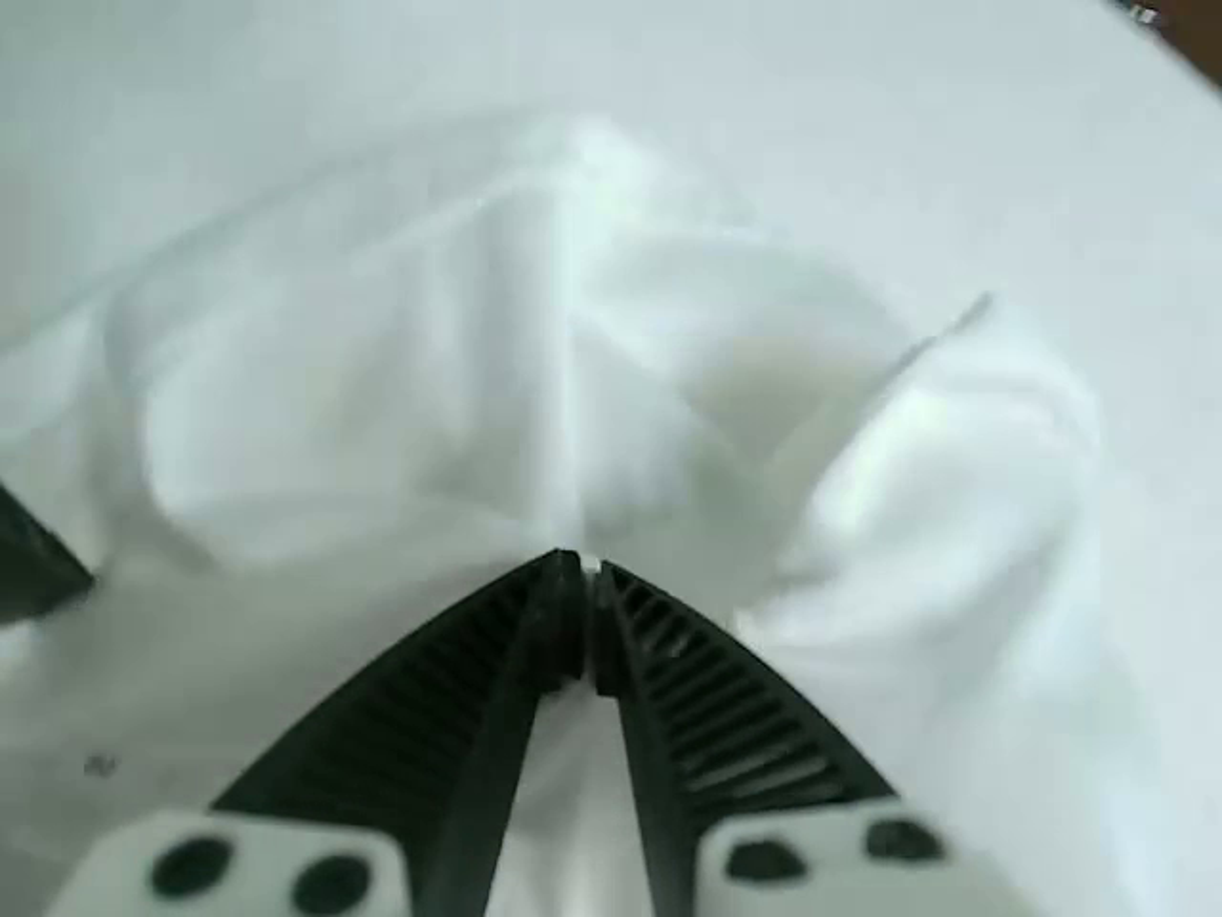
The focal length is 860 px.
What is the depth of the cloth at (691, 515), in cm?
16.9
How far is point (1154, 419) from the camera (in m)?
0.21
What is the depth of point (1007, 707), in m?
0.16
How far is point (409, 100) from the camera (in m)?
0.19
